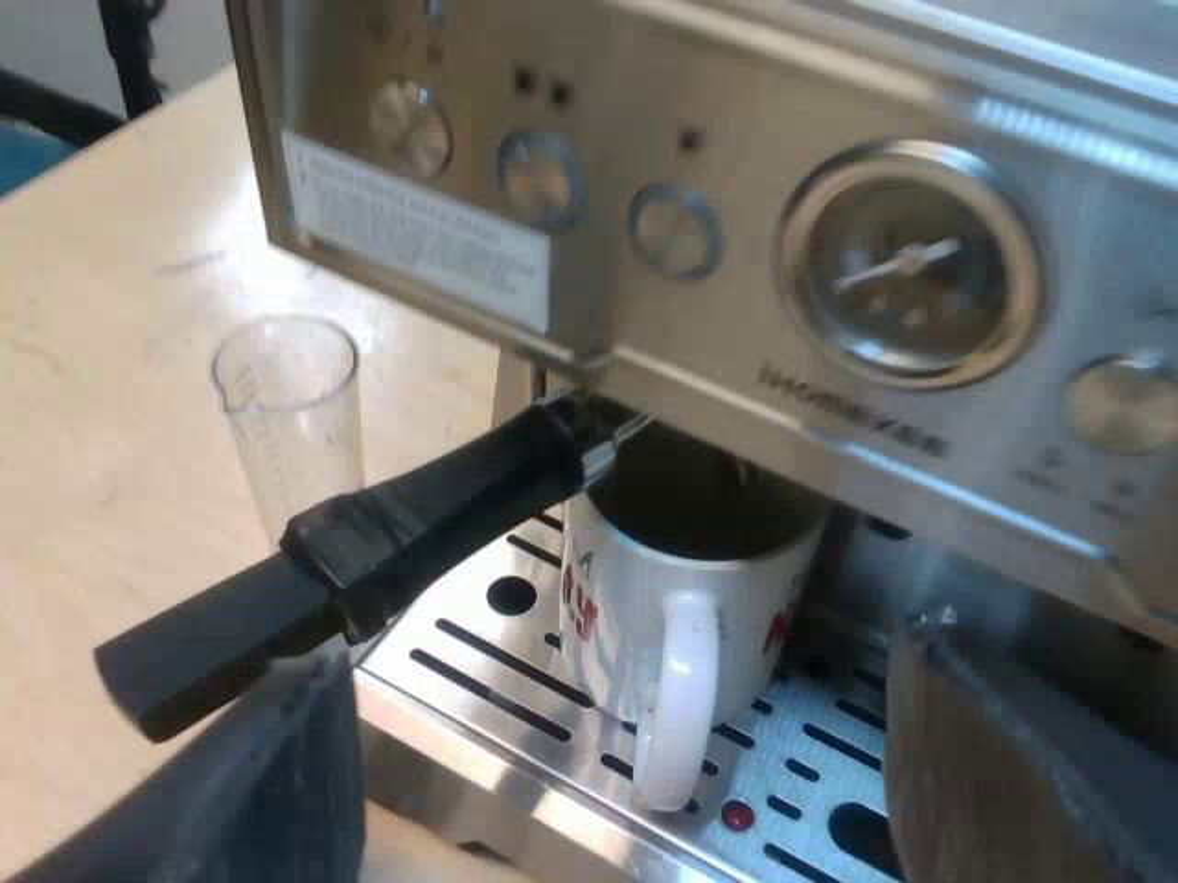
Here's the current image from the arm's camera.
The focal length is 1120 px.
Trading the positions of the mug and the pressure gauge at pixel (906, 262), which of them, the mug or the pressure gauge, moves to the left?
The pressure gauge.

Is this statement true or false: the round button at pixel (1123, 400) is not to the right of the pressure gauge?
False.

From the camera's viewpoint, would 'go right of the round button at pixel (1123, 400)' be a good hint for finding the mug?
No.

